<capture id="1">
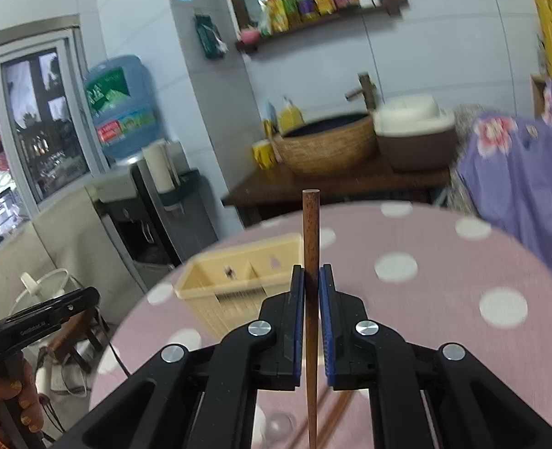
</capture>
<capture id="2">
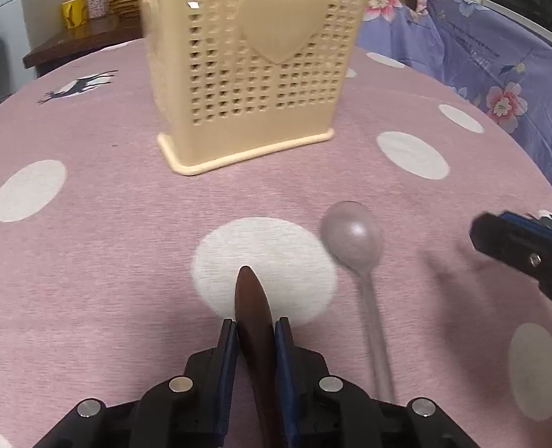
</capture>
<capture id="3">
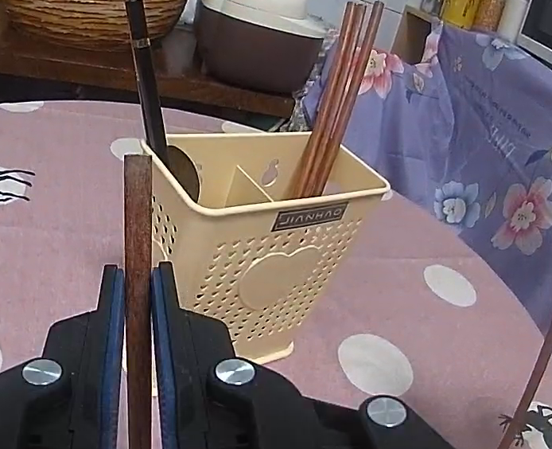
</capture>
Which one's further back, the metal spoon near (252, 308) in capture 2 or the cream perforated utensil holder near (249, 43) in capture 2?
Farther: the cream perforated utensil holder

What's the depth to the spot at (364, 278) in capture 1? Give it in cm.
About 43.5 centimetres.

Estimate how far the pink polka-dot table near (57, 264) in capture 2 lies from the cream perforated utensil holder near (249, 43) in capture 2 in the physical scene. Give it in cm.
That's roughly 16.1 centimetres.

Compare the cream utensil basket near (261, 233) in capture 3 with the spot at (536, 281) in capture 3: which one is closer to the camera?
That's the cream utensil basket near (261, 233) in capture 3.

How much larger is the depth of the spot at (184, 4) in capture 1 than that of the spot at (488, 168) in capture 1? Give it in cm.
Around 25.3 centimetres deeper.

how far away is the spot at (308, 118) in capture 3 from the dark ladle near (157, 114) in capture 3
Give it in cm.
~70.0 centimetres

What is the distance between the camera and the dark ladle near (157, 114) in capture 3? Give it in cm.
That's 23.3 centimetres.

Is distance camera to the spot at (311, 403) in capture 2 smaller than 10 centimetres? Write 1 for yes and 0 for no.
1

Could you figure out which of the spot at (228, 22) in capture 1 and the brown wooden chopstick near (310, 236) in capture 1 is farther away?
The farther one is the spot at (228, 22) in capture 1.

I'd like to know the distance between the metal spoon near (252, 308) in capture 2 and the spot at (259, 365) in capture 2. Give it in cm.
Close to 2.4 centimetres.

